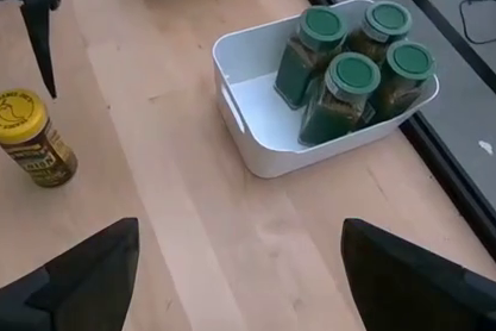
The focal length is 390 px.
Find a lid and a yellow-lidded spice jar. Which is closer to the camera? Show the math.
Lid: at (409, 56), depth ≈ 34.0 cm
Yellow-lidded spice jar: at (16, 116), depth ≈ 30.8 cm
Depths: 30.8 < 34.0
Closer to the camera: yellow-lidded spice jar
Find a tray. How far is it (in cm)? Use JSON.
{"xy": [262, 120], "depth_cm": 43.5}
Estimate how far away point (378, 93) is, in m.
0.362
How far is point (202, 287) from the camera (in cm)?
36.1
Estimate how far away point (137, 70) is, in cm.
46.5
